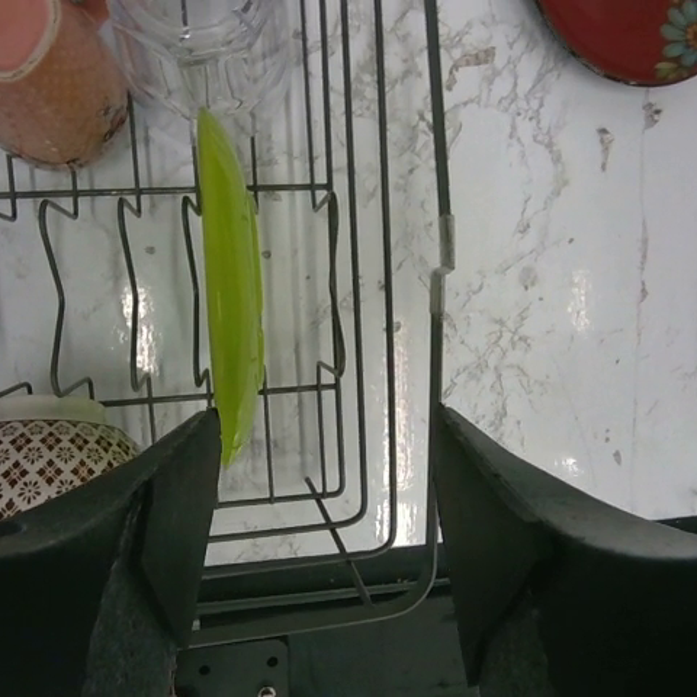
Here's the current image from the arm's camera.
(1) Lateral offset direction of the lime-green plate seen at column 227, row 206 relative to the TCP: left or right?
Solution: For the lime-green plate seen at column 227, row 206, it's left.
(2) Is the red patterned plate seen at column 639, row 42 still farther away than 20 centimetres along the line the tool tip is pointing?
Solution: Yes.
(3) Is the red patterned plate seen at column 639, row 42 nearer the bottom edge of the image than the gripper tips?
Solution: No.
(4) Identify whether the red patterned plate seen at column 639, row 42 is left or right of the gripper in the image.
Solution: Hmm, right.
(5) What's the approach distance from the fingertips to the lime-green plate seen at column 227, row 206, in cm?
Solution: 7.6 centimetres more.
